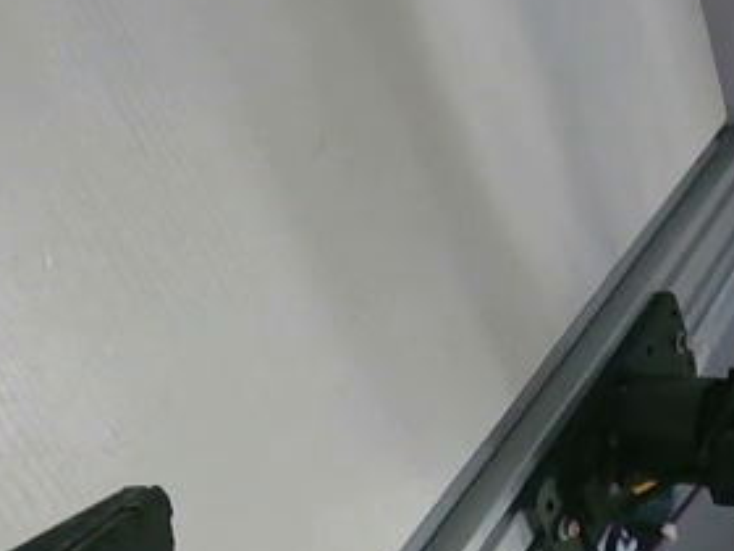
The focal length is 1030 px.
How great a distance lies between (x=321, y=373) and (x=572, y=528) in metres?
0.205

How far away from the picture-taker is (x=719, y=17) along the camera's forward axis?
75.3 centimetres

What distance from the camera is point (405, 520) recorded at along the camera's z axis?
0.458 metres

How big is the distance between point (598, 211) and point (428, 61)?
0.556ft

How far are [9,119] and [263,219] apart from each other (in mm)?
105

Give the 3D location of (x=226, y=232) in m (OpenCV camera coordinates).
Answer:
(-0.051, -0.015, 0.387)

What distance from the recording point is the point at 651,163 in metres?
0.651

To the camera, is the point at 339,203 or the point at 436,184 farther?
the point at 436,184

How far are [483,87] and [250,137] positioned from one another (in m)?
0.158

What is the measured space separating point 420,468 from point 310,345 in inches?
3.65

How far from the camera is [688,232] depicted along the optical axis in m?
0.681

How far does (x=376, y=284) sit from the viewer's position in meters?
0.448

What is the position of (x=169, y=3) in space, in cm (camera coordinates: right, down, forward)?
(-6.7, -9.3, 37.1)

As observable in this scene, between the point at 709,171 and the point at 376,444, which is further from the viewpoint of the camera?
the point at 709,171

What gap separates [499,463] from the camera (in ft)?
1.690

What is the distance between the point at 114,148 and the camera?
0.353m

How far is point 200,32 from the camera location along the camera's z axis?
38.1 cm

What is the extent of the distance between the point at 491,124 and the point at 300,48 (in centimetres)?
13.4

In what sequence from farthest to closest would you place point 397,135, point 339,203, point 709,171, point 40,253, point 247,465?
1. point 709,171
2. point 397,135
3. point 339,203
4. point 247,465
5. point 40,253

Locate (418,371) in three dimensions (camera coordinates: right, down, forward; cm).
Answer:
(2.4, 4.4, 46.9)

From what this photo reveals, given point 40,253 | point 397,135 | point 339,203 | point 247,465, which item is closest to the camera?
point 40,253

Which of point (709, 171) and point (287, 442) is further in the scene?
point (709, 171)

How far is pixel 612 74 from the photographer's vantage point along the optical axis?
611 millimetres
